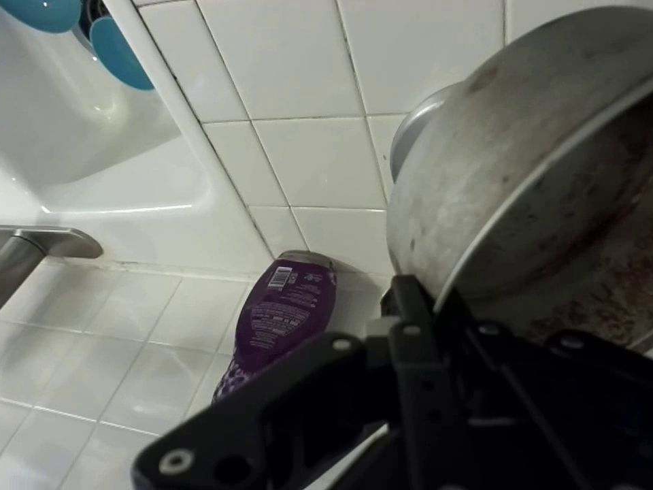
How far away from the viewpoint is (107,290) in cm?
75.0

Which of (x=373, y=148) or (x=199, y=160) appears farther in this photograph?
(x=199, y=160)

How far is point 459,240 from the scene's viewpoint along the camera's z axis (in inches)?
5.10

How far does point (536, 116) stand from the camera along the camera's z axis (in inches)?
4.58

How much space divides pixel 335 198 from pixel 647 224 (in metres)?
0.332

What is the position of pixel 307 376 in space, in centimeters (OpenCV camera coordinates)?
(-0.4, 2.8, 10.7)

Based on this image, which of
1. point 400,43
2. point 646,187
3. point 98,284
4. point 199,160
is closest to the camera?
point 646,187

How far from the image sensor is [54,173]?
2.434 ft

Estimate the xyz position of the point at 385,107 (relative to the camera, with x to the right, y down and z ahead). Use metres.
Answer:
(0.048, -0.111, 0.402)

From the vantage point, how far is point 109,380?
0.641 meters

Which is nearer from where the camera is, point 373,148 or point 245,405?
point 245,405

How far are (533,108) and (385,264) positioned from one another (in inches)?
17.92

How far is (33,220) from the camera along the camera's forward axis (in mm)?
722

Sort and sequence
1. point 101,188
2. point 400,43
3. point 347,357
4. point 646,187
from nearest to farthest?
point 347,357 → point 646,187 → point 400,43 → point 101,188

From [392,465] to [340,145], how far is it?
0.386 meters

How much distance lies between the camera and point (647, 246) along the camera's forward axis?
19.9cm

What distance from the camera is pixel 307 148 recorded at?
46.6 centimetres

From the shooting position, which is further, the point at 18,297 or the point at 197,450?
the point at 18,297

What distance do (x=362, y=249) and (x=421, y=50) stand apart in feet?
0.825

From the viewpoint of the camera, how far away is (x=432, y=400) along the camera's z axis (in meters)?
0.093

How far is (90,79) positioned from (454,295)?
0.770 meters

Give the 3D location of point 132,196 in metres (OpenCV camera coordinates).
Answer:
(-0.253, -0.064, 0.657)

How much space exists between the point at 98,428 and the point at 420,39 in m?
0.555
